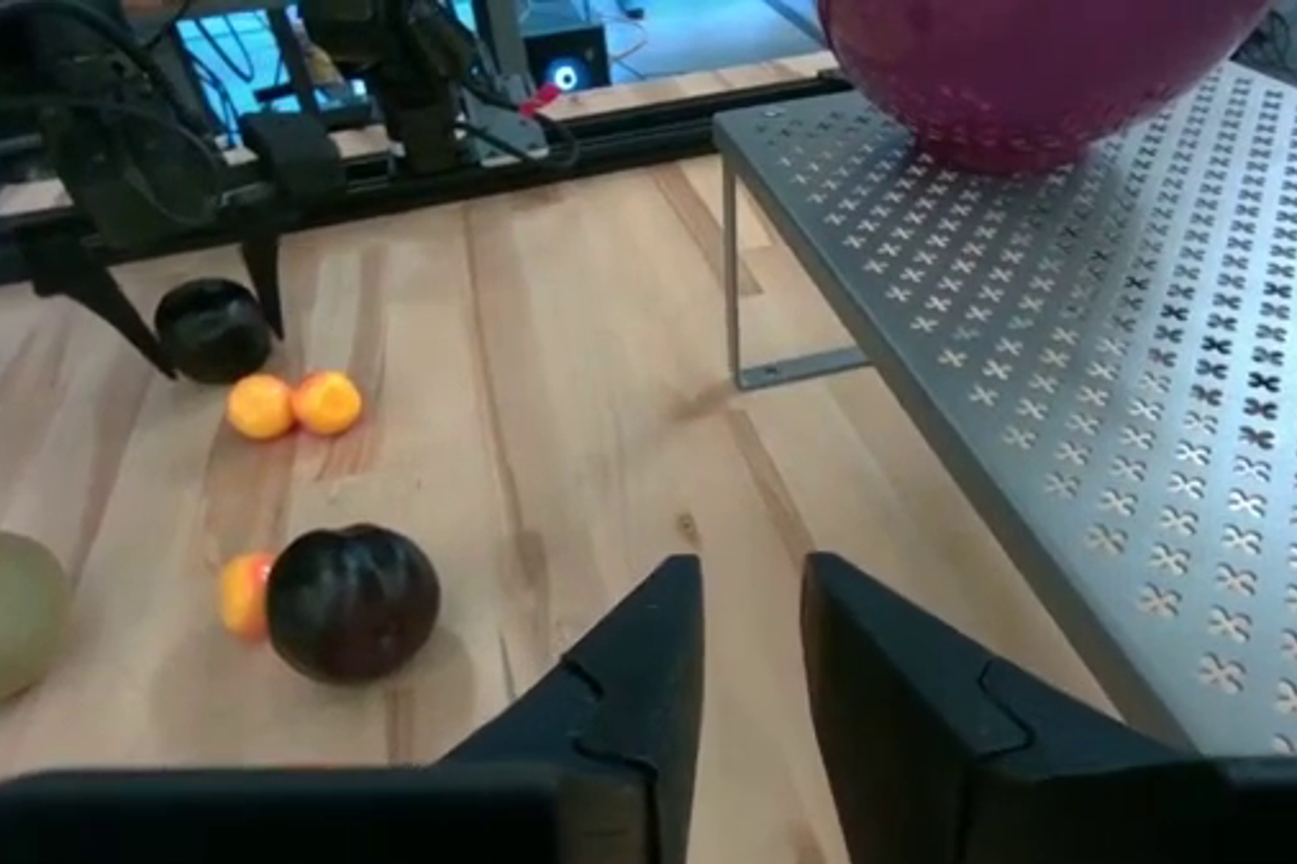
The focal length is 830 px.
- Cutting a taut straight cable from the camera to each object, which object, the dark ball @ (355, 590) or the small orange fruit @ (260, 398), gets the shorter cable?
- The dark ball.
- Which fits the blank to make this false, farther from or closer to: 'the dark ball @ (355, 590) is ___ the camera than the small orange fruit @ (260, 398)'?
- Farther from.
